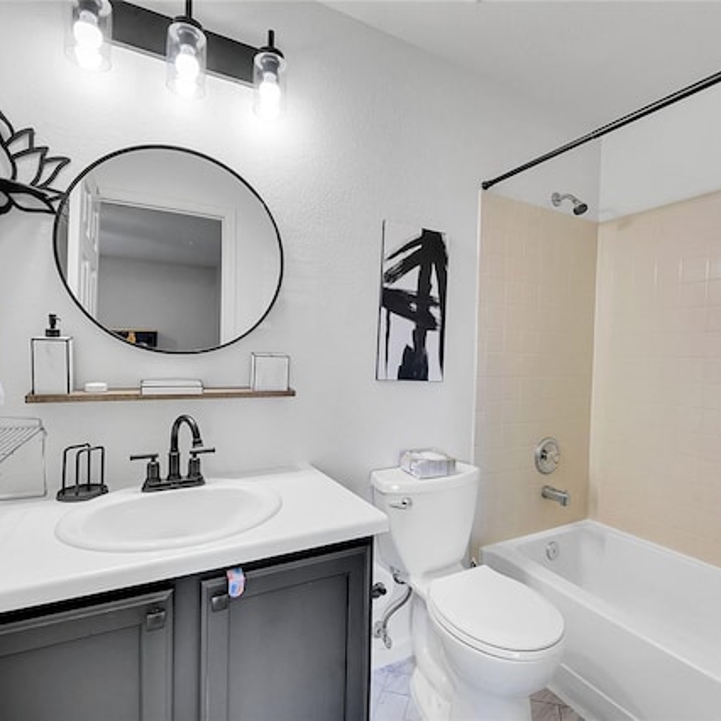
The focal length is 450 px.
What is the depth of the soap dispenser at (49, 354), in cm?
125.5
